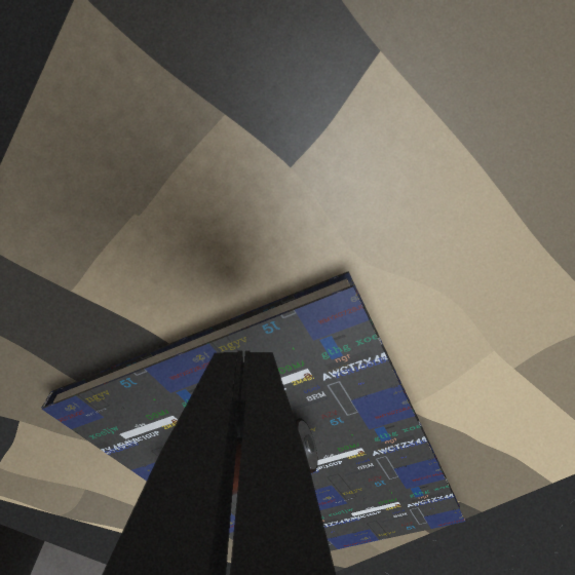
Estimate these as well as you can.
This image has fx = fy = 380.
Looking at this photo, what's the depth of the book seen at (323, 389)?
That's 150mm.
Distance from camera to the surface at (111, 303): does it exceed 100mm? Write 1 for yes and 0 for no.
1
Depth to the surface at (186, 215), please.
114mm from the camera.
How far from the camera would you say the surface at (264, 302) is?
Looks like 135mm.
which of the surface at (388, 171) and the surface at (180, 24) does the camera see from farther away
The surface at (388, 171) is deeper.
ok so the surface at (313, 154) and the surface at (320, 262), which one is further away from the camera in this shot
The surface at (320, 262) lies farther out.
